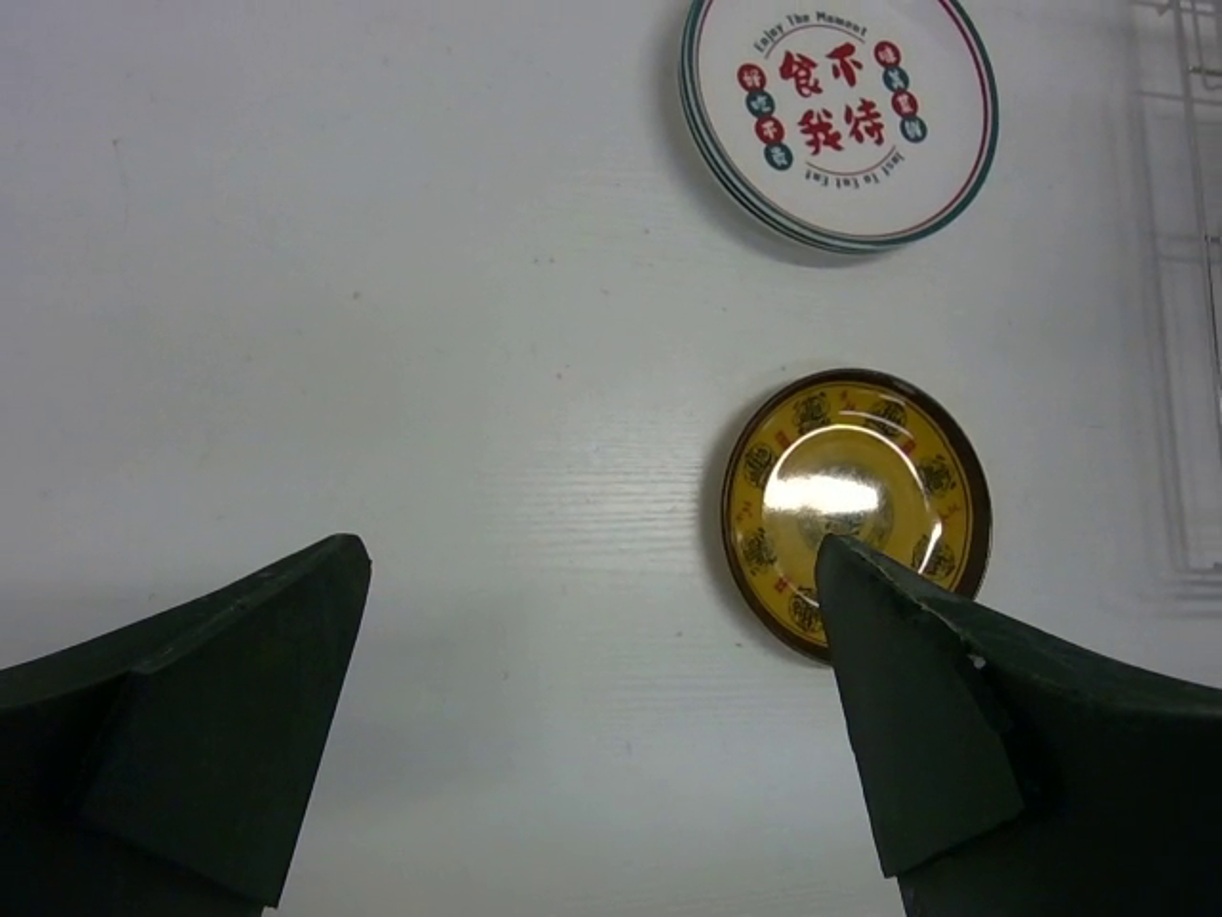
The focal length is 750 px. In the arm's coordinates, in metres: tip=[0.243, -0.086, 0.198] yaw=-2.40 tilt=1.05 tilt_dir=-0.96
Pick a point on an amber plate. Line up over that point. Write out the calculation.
Amber plate: pixel (850, 453)
Going straight down, the gripper lands at: (510, 567)
Gap right in the picture: about 0.168 m
Gap up in the picture: about 0.056 m
Picture right, in the arm's axes = (cos(yaw), sin(yaw)) = (cos(-2.40), sin(-2.40)) = (-0.737, -0.675)
Picture up, in the arm's axes = (-sin(yaw), cos(yaw)) = (0.675, -0.737)
Move = gap right * picture right + gap up * picture up = 0.168 * (-0.737, -0.675) + 0.056 * (0.675, -0.737) = (-0.086, -0.155) m
Target = tip + move = (0.243, -0.086) + (-0.086, -0.155) = (0.157, -0.241) m
Distance to move = sqrt((-0.086)^2 + (-0.155)^2) = 0.177 m
Already lined up (within 0.02 m)? 0.177 >= 0.02, so no
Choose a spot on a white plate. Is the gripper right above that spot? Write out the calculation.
White plate: pixel (850, 113)
Going straight down, the gripper lands at: (510, 567)
Gap right in the picture: about 0.169 m
Gap up in the picture: about 0.233 m
Picture right, in the arm's axes = (cos(yaw), sin(yaw)) = (cos(-2.40), sin(-2.40)) = (-0.737, -0.675)
Picture up, in the arm's axes = (-sin(yaw), cos(yaw)) = (0.675, -0.737)
Move = gap right * picture right + gap up * picture up = 0.169 * (-0.737, -0.675) + 0.233 * (0.675, -0.737) = (0.033, -0.286) m
Target = tip + move = (0.243, -0.086) + (0.033, -0.286) = (0.276, -0.372) m
Distance to move = sqrt(0.033^2 + (-0.286)^2) = 0.288 m
Lined up (within 0.02 m)? 0.288 >= 0.02, so no
